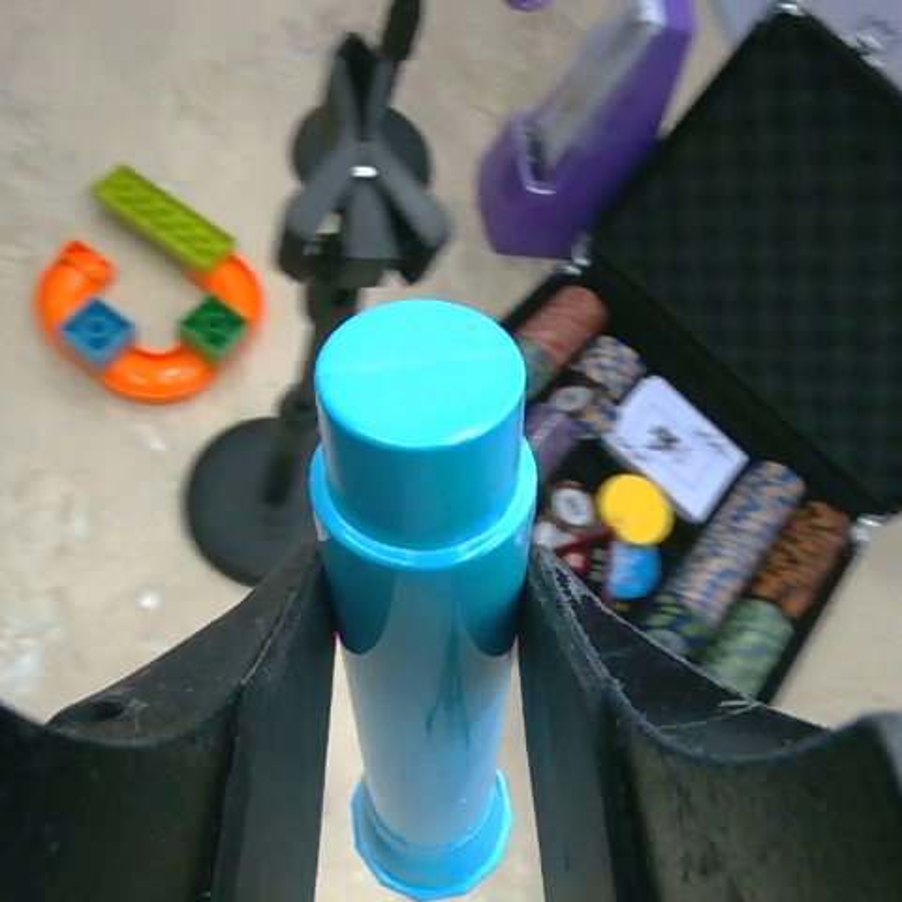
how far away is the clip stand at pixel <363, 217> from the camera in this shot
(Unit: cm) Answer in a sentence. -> From the viewpoint of this photo, the clip stand at pixel <363, 217> is 23.7 centimetres away.
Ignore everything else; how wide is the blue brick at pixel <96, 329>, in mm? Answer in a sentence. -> In reality, the blue brick at pixel <96, 329> is 38 millimetres wide.
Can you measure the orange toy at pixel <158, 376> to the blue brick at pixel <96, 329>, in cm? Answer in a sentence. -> The distance separating the orange toy at pixel <158, 376> and the blue brick at pixel <96, 329> is roughly 4.5 centimetres.
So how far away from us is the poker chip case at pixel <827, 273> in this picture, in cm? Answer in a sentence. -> The poker chip case at pixel <827, 273> sits 53.6 centimetres from the camera.
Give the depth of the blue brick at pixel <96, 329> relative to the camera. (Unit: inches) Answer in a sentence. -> The blue brick at pixel <96, 329> sits 19.1 inches from the camera.
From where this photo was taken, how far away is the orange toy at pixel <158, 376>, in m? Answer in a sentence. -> The range from the camera to the orange toy at pixel <158, 376> is 0.506 metres.
